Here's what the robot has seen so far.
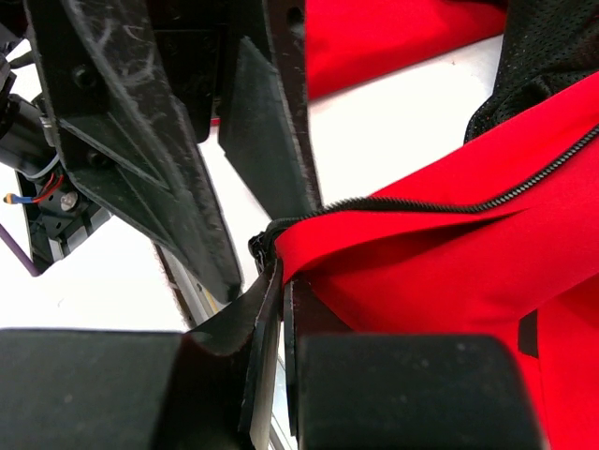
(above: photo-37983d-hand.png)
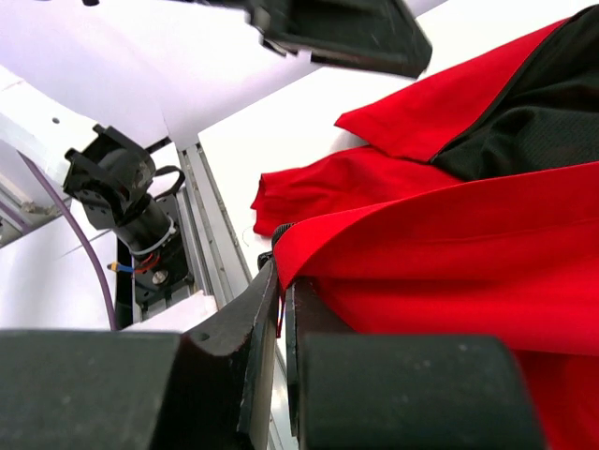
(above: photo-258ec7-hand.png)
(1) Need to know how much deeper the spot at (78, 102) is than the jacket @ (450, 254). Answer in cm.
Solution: 47.9
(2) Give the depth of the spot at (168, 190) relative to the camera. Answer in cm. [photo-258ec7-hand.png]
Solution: 56.3
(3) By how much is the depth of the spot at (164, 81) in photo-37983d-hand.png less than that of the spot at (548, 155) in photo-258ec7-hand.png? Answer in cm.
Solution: 18.6
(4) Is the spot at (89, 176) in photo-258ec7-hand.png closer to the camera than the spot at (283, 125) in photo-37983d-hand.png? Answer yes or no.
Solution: no
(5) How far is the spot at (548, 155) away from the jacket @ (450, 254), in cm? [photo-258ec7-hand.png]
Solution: 20.1
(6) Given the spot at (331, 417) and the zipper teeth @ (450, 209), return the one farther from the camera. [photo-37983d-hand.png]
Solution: zipper teeth @ (450, 209)
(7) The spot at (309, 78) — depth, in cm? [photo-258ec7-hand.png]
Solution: 70.4
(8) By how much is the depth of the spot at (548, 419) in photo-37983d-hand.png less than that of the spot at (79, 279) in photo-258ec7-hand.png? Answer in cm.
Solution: 36.0
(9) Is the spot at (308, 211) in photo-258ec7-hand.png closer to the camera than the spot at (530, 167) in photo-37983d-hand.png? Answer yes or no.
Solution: no
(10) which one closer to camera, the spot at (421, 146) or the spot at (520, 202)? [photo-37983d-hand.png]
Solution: spot at (520, 202)
